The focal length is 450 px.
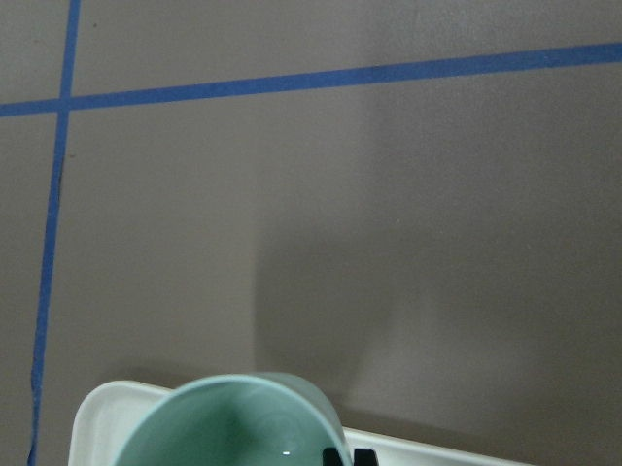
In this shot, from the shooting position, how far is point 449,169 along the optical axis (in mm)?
241

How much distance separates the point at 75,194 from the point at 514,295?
28.5cm

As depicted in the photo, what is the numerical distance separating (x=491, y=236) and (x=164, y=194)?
198 mm

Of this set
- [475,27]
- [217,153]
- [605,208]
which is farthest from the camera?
[217,153]

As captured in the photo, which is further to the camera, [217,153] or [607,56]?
[217,153]

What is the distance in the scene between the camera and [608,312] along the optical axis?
8.45 inches

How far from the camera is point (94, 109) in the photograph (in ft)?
1.02

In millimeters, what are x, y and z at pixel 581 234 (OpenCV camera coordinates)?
(133, 1, 221)

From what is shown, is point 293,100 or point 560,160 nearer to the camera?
point 560,160

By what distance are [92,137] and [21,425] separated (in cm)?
20.4

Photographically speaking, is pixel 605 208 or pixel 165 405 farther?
pixel 605 208

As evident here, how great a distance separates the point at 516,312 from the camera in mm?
226

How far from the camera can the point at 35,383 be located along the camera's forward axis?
0.30 m

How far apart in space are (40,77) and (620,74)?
0.37 metres

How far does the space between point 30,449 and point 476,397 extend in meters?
0.29

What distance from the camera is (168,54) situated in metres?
0.30

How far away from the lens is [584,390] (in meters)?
0.21

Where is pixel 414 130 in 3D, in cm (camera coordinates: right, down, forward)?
(5.7, -5.6, 24.8)

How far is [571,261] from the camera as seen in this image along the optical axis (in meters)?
0.22

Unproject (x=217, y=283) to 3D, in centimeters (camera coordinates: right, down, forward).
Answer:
(-5.7, 3.2, 27.4)

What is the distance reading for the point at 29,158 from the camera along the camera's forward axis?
325mm

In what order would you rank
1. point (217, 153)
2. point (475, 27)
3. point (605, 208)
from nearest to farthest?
point (605, 208) → point (475, 27) → point (217, 153)

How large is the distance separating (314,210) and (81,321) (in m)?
0.18
